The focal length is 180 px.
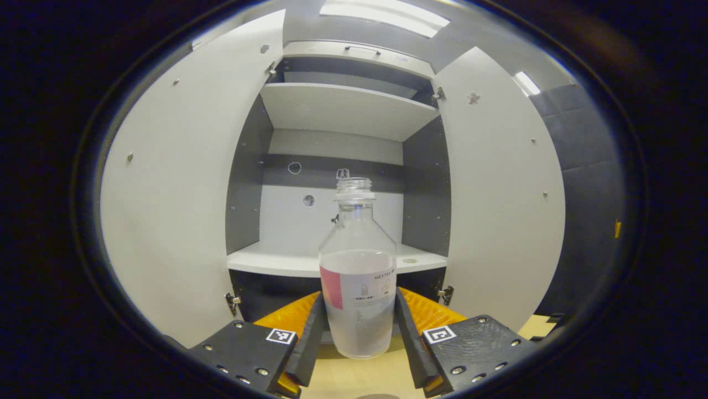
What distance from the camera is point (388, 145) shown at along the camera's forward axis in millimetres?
653

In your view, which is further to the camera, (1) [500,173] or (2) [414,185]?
(2) [414,185]

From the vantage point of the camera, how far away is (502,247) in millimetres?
212

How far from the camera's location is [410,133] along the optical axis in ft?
1.910

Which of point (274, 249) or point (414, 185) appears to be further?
point (414, 185)

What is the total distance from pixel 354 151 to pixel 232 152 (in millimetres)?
431

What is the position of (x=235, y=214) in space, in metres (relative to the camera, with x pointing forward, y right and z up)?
(0.330, -0.264, -0.031)

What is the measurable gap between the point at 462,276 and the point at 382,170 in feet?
1.568

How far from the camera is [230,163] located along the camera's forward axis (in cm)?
28.4

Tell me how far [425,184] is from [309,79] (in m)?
0.567

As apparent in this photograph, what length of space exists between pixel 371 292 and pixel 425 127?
57.7 centimetres

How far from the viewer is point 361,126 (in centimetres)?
55.8

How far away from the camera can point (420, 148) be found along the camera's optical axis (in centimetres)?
53.2

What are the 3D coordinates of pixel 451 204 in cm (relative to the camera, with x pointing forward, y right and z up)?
(37.3, 22.9, -0.8)

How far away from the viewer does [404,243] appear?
59.9cm

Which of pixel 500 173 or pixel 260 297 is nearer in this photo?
pixel 500 173

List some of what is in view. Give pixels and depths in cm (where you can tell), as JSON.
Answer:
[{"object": "open cabinet", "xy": [337, 111], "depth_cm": 46.7}, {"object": "shelf", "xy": [276, 261], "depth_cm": 31.7}, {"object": "clear uncapped bottle", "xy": [358, 277]}]

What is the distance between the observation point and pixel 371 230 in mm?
115
